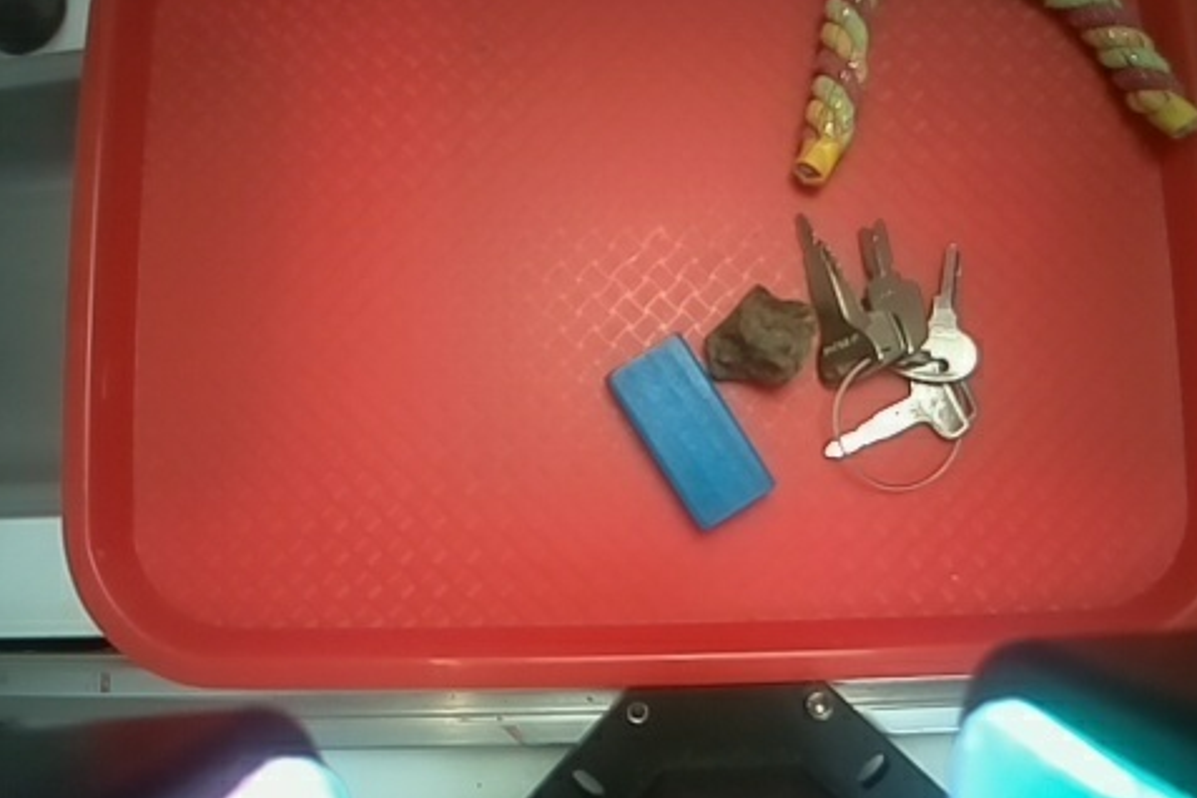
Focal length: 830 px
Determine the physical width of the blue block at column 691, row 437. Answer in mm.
30 mm
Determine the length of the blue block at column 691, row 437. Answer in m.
0.061 m
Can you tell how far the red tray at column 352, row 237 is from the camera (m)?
0.290 m
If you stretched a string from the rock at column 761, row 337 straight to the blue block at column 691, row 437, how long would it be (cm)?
4.1 cm
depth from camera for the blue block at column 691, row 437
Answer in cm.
27.4 cm
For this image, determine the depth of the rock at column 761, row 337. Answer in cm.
25.7 cm
